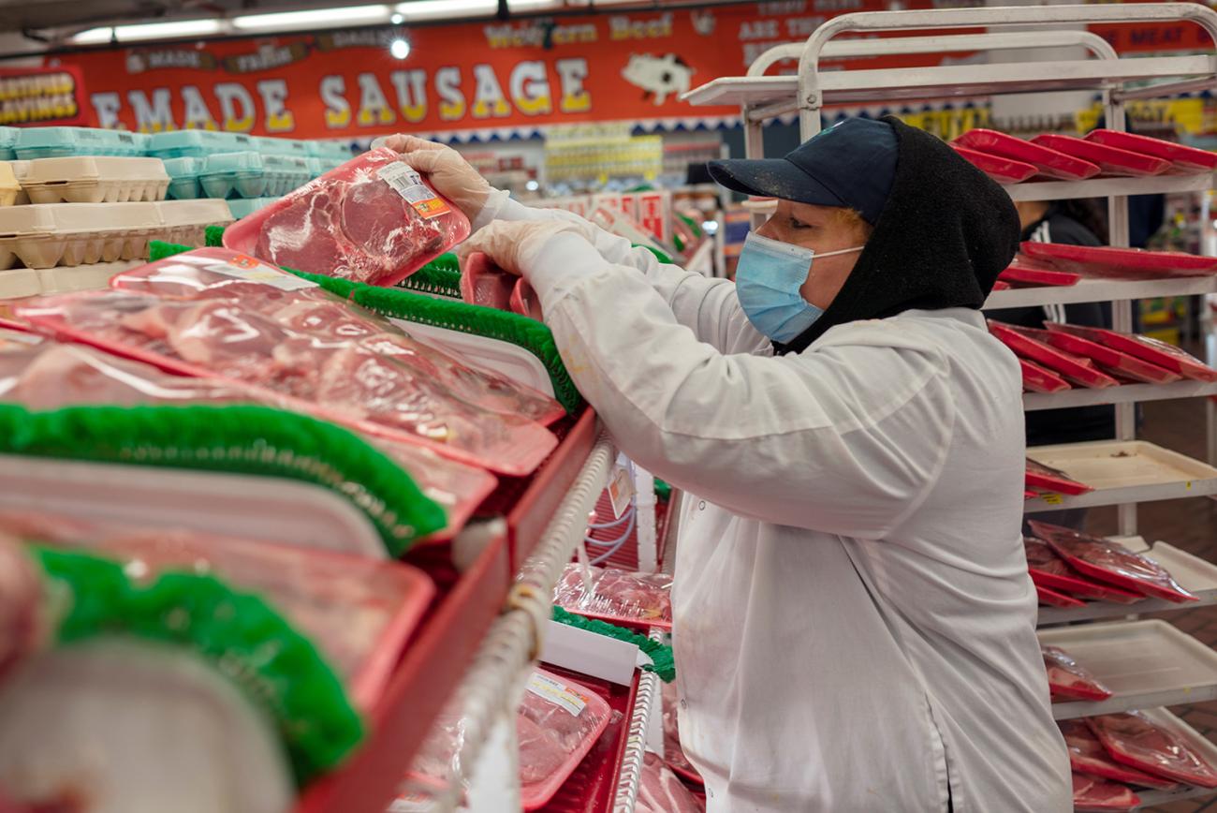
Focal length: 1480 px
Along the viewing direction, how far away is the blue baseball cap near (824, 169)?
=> 1.62 m
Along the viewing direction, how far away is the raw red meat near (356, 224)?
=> 1.54 m
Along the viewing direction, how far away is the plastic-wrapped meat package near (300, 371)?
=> 1.16 m
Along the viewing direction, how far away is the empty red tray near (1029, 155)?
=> 2.36 m
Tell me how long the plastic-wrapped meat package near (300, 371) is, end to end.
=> 0.43 m
